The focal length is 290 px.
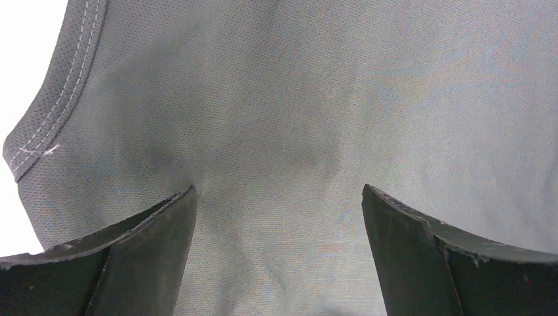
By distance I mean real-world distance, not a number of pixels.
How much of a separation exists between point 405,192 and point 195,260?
142 millimetres

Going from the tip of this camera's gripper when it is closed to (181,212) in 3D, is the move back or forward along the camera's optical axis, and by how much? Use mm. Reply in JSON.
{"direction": "back", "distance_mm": 25}

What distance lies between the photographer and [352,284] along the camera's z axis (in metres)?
0.211

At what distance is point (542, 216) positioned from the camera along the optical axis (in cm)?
24.9

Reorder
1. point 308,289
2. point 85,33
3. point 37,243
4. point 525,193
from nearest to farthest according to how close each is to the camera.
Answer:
1. point 85,33
2. point 37,243
3. point 308,289
4. point 525,193

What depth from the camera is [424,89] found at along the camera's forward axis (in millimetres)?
171

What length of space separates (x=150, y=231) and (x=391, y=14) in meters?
0.154

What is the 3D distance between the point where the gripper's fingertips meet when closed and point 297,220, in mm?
36

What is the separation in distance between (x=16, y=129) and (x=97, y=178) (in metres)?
0.037

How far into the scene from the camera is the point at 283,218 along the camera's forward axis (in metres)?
0.175

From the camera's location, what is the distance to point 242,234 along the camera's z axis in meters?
0.169

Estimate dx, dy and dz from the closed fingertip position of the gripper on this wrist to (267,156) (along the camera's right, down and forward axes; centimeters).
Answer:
(-0.7, -2.0, 0.8)

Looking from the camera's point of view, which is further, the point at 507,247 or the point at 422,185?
the point at 422,185

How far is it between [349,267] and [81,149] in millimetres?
179

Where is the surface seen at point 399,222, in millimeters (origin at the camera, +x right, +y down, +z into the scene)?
(42, 23, 103)

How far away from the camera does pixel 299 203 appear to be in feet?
0.571

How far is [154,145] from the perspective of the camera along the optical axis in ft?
0.455

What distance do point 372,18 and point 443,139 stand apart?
9.5 centimetres

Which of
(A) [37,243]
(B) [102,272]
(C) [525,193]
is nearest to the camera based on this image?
(B) [102,272]

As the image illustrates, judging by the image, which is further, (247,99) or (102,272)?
(247,99)

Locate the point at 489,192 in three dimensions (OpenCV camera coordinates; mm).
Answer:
(160, 26, 219)

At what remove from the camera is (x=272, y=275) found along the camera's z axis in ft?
0.614

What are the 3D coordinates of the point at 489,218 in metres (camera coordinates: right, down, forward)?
(0.167, 0.048, 0.230)

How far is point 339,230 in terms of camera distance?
0.623 feet

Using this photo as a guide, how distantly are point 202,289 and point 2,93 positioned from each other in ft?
0.456

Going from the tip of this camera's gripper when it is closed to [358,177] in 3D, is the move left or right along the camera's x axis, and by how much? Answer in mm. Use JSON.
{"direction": "right", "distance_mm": 49}

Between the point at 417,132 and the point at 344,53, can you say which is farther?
the point at 417,132
